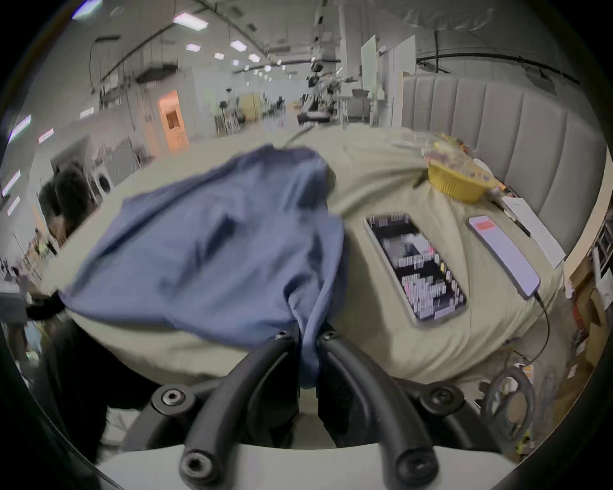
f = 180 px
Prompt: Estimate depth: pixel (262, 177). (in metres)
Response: About 0.351 m

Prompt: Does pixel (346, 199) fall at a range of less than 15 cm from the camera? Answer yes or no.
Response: No

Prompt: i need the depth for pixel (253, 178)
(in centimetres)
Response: About 35.0 cm

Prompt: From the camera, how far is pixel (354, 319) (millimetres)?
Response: About 147 mm

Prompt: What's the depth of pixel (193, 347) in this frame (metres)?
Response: About 0.129 m

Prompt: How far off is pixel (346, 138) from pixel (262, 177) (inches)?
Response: About 16.8 in

